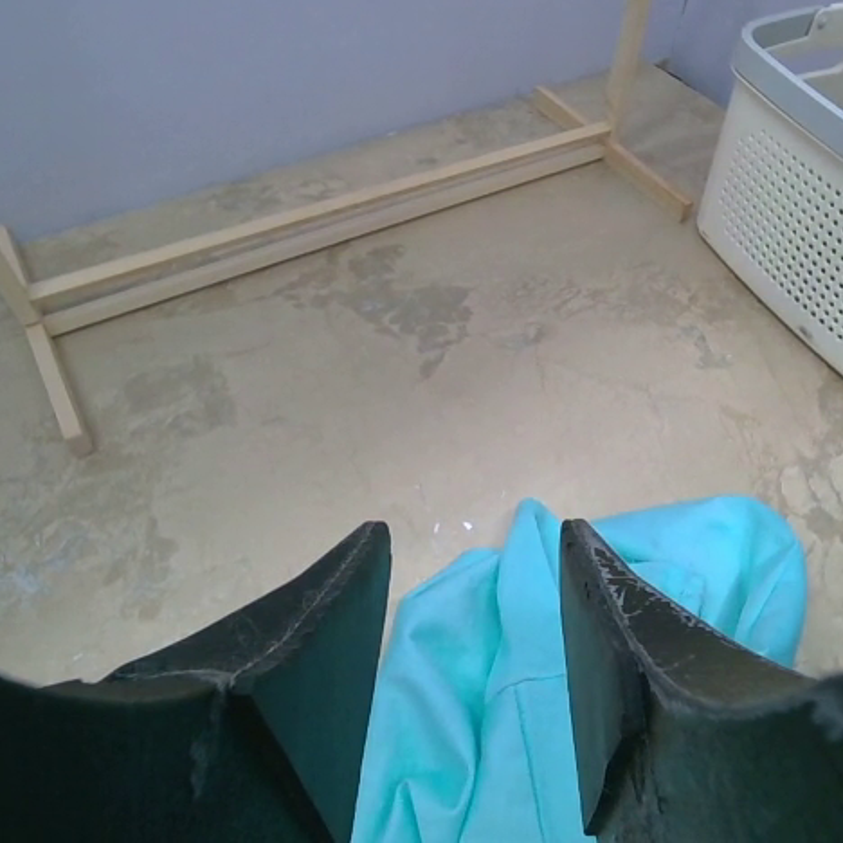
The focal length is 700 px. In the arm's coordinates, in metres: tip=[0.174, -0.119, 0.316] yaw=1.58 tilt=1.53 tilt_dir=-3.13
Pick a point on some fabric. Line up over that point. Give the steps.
Fabric: pixel (471, 761)
Where the gripper would land: (450, 804)
Offset right in the image ≈ 0.009 m
Offset up in the image ≈ 0.020 m
Image right, in the arm's axes = (cos(yaw), sin(yaw)) = (cos(1.58), sin(1.58)) = (-0.009, 1.000)
Image up, in the arm's axes = (-sin(yaw), cos(yaw)) = (-1.000, -0.009)
Move = offset right × image right + offset up × image up = 0.009 × (-0.009, 1.000) + 0.020 × (-1.000, -0.009) = (-0.020, 0.009) m
Target = tip + move = (0.174, -0.119) + (-0.020, 0.009) = (0.154, -0.110) m
Length of the move = √((-0.020)² + 0.009²) = 0.022 m
Lined up before moving (within 0.02 m)? 0.022 ≥ 0.02, so no
